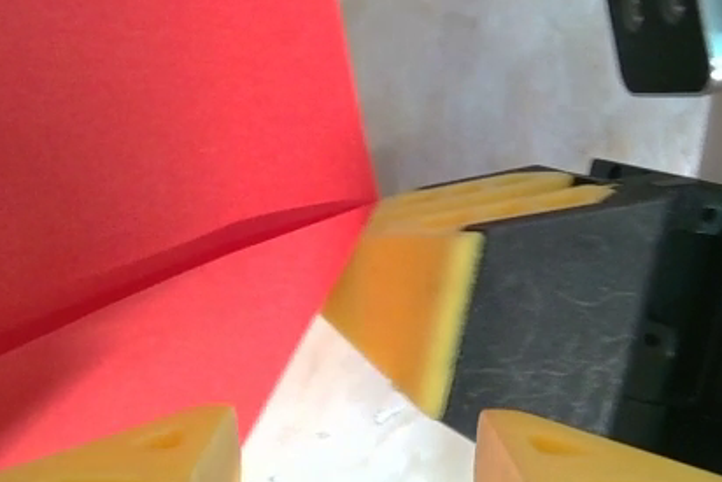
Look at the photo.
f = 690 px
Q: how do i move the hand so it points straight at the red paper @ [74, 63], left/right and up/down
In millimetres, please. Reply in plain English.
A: 47 mm left and 41 mm up to line up with the red paper @ [74, 63].
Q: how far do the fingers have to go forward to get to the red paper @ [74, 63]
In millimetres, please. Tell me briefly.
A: 40 mm.
